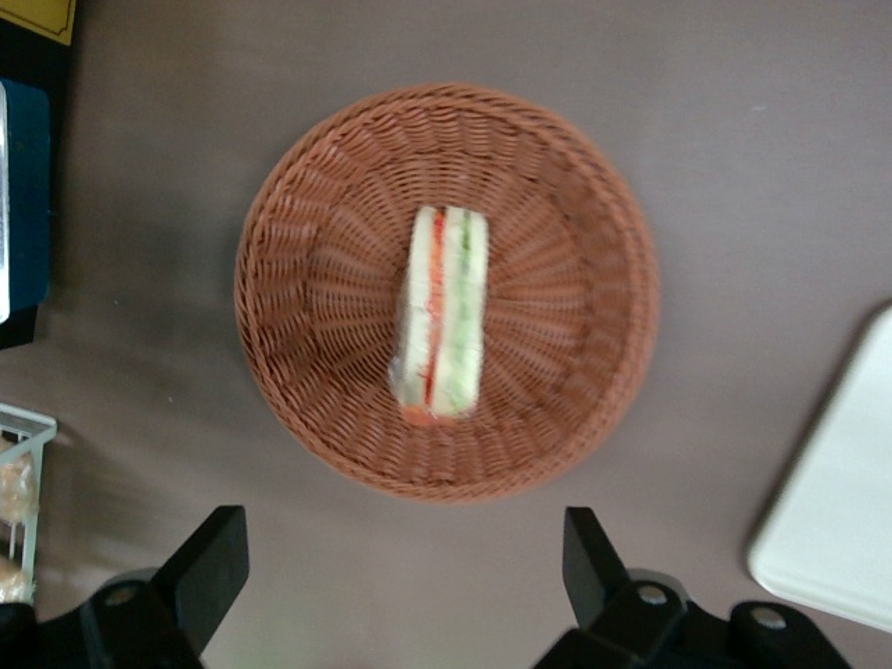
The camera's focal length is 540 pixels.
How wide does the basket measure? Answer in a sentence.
In reality, the basket is 29.5 centimetres wide.
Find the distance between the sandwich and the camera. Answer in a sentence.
The sandwich lies at roughly 34.1 centimetres from the camera.
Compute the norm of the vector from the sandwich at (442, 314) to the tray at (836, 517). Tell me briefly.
Straight-line distance, the sandwich to the tray: 37.0 centimetres.
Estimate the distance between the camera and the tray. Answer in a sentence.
Seen from the camera, the tray lies at a depth of 43.7 centimetres.
